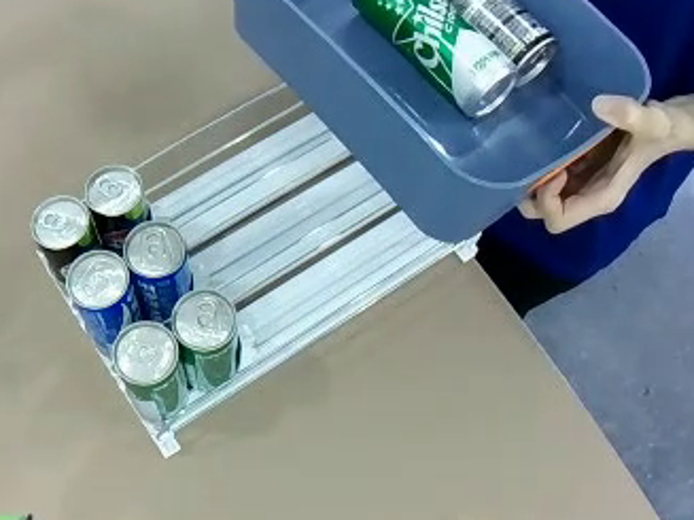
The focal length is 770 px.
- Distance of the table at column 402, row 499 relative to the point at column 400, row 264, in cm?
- Approximately 23.6 centimetres
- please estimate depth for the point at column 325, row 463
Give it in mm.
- Approximately 688 millimetres
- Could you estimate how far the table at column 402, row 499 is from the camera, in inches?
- Approximately 26.9 inches
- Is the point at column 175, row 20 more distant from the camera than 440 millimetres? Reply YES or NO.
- YES
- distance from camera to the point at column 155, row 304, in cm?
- Approximately 63.7 centimetres
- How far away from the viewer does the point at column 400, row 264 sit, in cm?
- Approximately 77.8 centimetres
